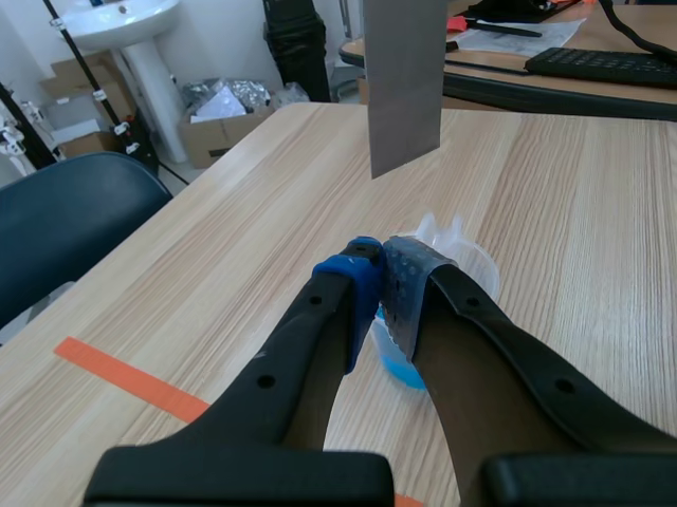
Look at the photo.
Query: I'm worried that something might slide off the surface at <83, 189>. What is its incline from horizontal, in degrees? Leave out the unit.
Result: 51
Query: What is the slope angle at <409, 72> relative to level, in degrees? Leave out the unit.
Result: 87
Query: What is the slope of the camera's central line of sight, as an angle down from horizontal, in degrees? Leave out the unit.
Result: 42
